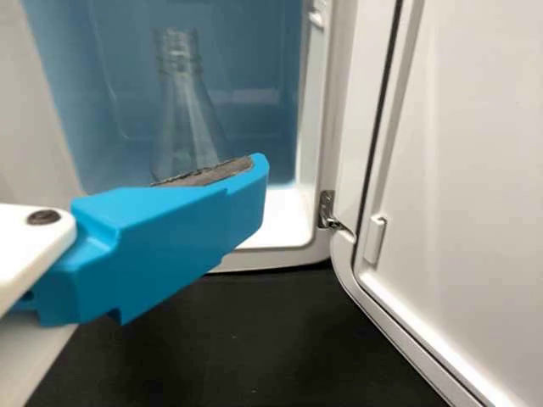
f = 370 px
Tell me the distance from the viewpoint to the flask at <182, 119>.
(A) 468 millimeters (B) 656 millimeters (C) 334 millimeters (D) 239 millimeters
C
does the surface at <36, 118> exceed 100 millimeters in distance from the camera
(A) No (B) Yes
B
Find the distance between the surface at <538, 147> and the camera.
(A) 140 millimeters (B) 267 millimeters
A
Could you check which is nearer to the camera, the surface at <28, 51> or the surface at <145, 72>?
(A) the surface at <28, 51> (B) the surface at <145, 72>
A
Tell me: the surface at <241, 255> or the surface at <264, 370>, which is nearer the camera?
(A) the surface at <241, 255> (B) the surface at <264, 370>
B
